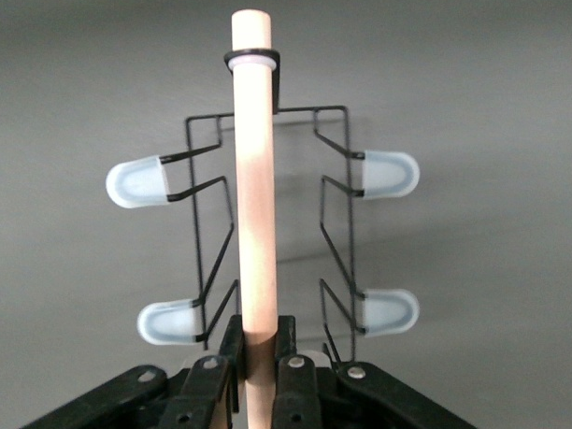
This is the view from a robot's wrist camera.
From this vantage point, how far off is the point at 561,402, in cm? 40.8 cm.
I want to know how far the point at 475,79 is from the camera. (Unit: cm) About 34.4 cm from the camera.
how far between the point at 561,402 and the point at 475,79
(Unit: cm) That's roughly 37.2 cm.
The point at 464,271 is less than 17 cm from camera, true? no
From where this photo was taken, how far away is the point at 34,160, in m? It's about 0.363 m away.
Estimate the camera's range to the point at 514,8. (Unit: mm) Roughly 332 mm from the viewpoint.
